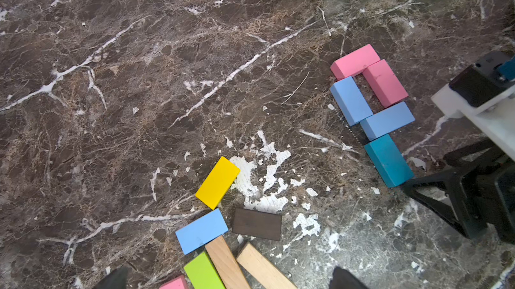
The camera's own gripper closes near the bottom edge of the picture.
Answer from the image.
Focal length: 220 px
Prompt: right shift needed to reach the teal block near (388,160)? Answer yes or no.
Response: yes

Prompt: I need the approach-axis distance from the fingertips to the teal block near (388,160). Answer in mm. Digits only.
Response: 186

Prompt: Report the distance the yellow block near (217,183) lies ahead of the fingertips along the gripper's heading. Answer in mm. Digits only.
Response: 171

Prompt: Is the yellow block near (217,183) positioned to the left or right of the gripper in this frame?
Response: left

